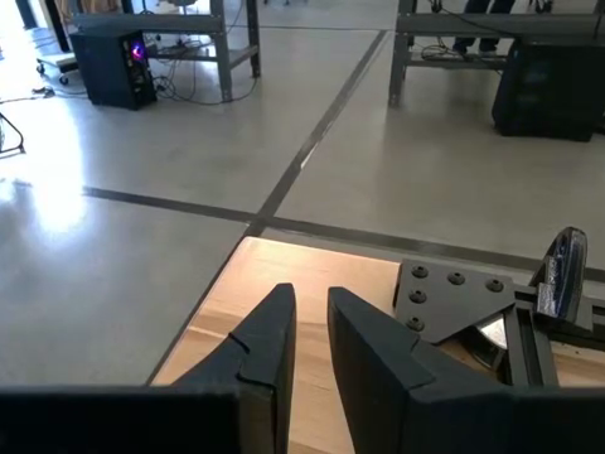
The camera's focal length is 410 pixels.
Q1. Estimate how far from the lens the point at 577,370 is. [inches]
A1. Around 9.3 in.

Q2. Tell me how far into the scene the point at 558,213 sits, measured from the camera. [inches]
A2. 56.7 in, roughly.

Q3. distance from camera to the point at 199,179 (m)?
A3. Looks like 1.590 m.

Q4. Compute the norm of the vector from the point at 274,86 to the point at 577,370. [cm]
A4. About 224.3 cm.

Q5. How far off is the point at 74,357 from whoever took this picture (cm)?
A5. Looks like 97.4 cm.

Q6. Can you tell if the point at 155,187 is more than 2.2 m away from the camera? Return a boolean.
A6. False

